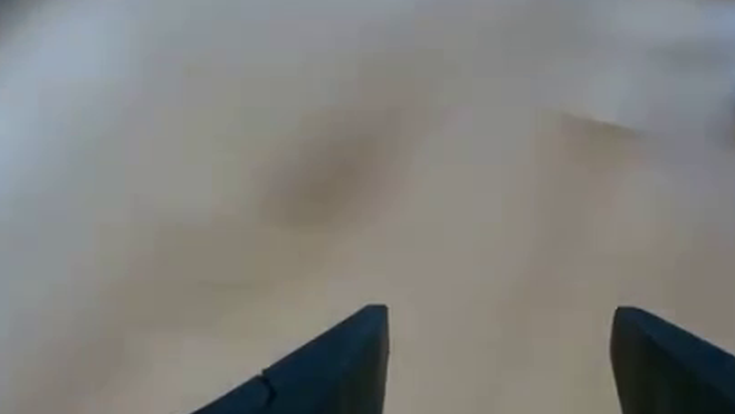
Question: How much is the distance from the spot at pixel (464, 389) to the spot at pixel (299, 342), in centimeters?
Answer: 6.5 cm or so.

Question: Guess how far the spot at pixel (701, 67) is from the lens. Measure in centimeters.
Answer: Looks like 27.5 cm.

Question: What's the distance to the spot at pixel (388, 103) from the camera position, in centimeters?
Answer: It's 29.3 cm away.

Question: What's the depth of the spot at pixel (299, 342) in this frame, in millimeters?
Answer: Depth: 227 mm.

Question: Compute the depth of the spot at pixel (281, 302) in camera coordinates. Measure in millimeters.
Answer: Approximately 239 mm.

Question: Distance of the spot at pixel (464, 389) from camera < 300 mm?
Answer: yes

